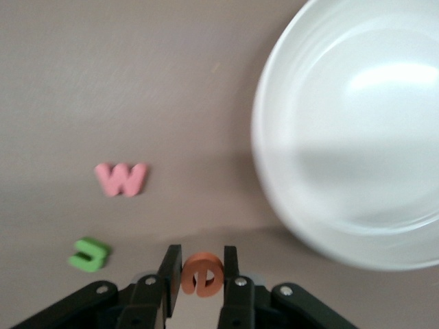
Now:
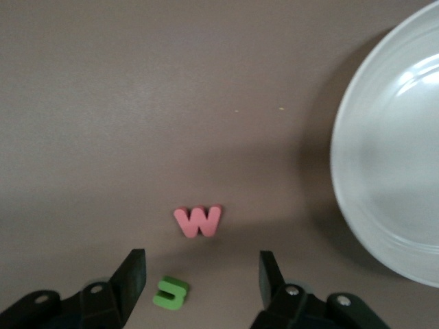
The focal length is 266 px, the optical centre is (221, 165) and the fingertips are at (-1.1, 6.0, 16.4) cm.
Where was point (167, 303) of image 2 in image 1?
[83, 265]
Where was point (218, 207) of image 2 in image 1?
[143, 166]
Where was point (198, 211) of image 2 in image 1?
[120, 169]
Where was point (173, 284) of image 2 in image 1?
[92, 245]
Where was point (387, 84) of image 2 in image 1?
[317, 54]
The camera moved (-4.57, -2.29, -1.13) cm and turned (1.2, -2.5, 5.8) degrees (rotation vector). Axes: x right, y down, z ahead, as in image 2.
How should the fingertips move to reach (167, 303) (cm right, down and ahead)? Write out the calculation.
In image 1: (83, 265)
Lens distortion: small
Corrected for the turn = (83, 265) rotated by (-1.2, 2.5, -5.8) degrees = (107, 282)
Shift in x = 107 - 167 = -60 px
Pixels from centre = 107 - 221 = -114 px
Depth = (focal length * move right - pixels from centre * move ahead) / shift = (266 * (-4.57) - (-114) * (-1.13)) / (-60) = (-1215.62 - 128.82) / (-60) = -1344.44 / (-60) = 22.4 cm
Right of the camera = (x - centre x) * depth / focal length = (167 - 221) * 22.4 / 266 = -4.5 cm
Down from the camera = (y - centre y) * depth / focal length = (303 - 165) * 22.4 / 266 = 11.6 cm
Offset = (right, down, depth) - fingertips = (-4.5, 11.6, 22.4) - (-1.1, 6.0, 16.4) = (-3.4, 5.6, 6.0) cm
Is that point where the fingertips would close? no
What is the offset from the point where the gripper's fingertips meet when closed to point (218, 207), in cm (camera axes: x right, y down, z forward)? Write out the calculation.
In image 1: (143, 166)
Lens distortion: small
Corrected for the turn = (143, 166) rotated by (-1.2, 2.5, -5.8) degrees = (156, 179)
Shift in x = 156 - 218 = -62 px
Pixels from centre = 156 - 221 = -65 px
Depth = (focal length * move right - pixels from centre * move ahead) / shift = (266 * (-4.57) - (-65) * (-1.13)) / (-62) = (-1215.62 - 73.45) / (-62) = -1289.07 / (-62) = 20.8 cm
Right of the camera = (x - centre x) * depth / focal length = (218 - 221) * 20.8 / 266 = -0.2 cm
Down from the camera = (y - centre y) * depth / focal length = (207 - 165) * 20.8 / 266 = 3.3 cm
Offset = (right, down, depth) - fingertips = (-0.2, 3.3, 20.8) - (-1.1, 6.0, 16.4) = (0.9, -2.7, 4.4) cm
Is that point where the fingertips would close? no
